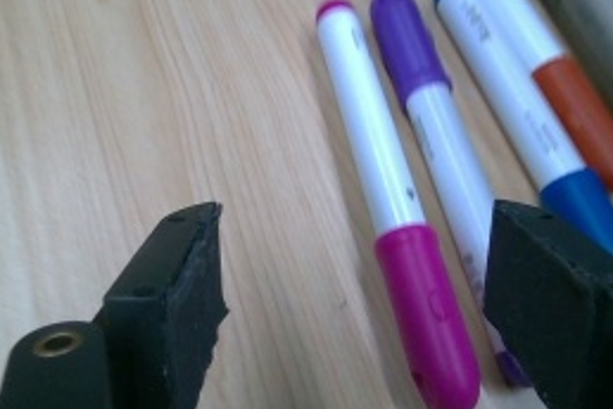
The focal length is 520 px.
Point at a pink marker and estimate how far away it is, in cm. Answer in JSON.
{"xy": [407, 248], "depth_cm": 13.4}
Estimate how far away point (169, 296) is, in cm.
6.7
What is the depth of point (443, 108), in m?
0.157
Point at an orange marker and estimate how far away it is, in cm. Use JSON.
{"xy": [595, 134], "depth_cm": 15.6}
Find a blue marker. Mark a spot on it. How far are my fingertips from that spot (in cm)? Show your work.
Where the fingertips would meet: at (351, 232), depth ~ 11.2 cm
Blue marker: at (569, 184), depth ~ 14.9 cm
Forward = object depth - fingertip depth = 14.9 - 11.2 = 3.7 cm
Right of the fingertips ~ 6.6 cm
Down from the fingertips ~ -1.2 cm
Total distance = sqrt(forward**2 + right**2 + down**2) = sqrt(3.7**2 + 6.6**2 + (-1.2)**2) = 7.7 cm
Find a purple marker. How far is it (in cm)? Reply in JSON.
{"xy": [421, 82], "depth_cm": 16.1}
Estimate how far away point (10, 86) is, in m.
0.165
